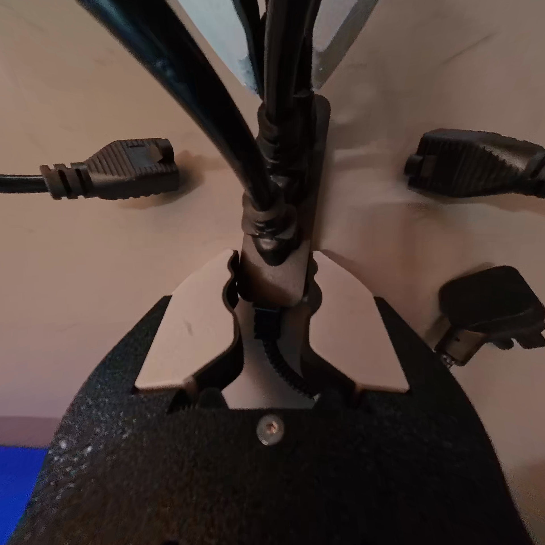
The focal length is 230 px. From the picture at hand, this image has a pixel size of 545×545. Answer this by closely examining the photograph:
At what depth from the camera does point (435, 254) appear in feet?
0.457

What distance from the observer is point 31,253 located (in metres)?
0.173

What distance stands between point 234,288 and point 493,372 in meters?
0.159

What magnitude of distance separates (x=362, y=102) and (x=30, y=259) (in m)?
0.262

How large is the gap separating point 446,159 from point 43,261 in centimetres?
26.8

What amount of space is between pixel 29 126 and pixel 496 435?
380mm

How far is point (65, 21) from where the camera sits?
17.0cm

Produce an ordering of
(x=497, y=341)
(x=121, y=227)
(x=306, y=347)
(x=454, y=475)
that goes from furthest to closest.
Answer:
(x=121, y=227) → (x=497, y=341) → (x=306, y=347) → (x=454, y=475)

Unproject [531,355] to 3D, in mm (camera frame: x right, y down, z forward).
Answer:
(150, 48, 132)

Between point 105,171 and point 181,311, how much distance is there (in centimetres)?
9.6

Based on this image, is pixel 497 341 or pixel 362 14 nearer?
pixel 362 14

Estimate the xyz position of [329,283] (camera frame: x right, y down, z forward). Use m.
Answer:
(0.025, 0.005, 0.099)

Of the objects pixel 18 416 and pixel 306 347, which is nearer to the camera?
pixel 306 347

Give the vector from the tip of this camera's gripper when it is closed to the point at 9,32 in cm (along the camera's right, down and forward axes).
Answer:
(-20.2, -17.4, 3.3)

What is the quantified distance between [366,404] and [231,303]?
6.4cm

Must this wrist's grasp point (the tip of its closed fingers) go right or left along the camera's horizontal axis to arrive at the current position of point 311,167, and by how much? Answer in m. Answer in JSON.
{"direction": "right", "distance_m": 0.022}

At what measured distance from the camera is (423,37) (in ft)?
0.460

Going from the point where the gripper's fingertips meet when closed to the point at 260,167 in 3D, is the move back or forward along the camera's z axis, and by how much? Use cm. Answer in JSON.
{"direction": "back", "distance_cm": 8.3}

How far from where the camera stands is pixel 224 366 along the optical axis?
0.069 metres

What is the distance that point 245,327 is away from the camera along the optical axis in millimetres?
154

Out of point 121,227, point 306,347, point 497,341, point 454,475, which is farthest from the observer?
point 121,227

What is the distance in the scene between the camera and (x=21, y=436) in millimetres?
173

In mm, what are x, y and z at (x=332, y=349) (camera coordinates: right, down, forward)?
(19, 24, 71)

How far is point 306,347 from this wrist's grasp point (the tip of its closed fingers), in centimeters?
8.0

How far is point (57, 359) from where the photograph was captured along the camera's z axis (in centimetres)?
17.0

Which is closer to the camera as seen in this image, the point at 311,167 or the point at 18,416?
the point at 311,167

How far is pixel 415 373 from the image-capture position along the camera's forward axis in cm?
6.4
